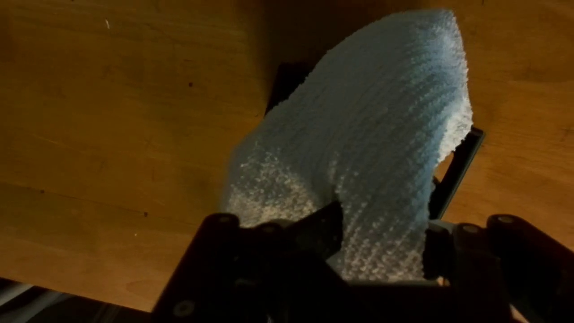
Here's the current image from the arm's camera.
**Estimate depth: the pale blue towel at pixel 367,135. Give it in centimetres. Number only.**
13.4

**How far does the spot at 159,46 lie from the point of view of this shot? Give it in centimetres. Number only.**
33.8

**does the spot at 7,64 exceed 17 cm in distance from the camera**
yes

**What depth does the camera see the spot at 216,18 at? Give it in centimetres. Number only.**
32.3

